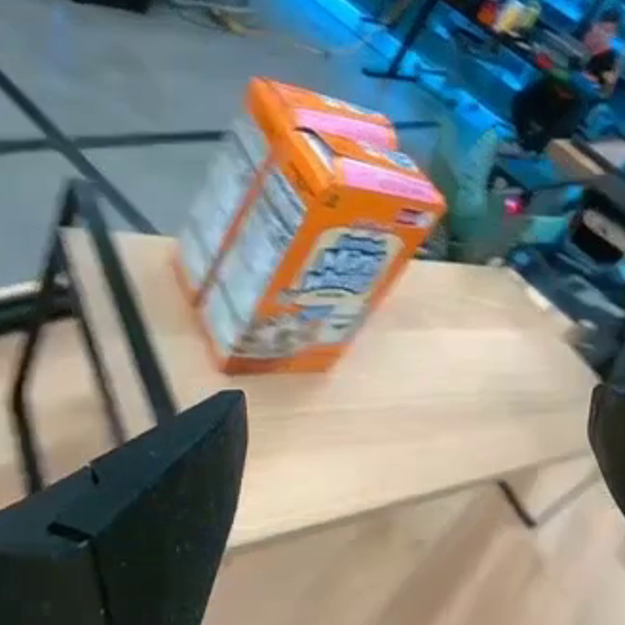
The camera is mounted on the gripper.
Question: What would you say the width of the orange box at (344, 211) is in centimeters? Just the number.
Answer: 8.3

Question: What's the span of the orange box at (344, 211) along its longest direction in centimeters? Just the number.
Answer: 12.8

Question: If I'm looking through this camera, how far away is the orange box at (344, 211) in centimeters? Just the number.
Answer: 26.5

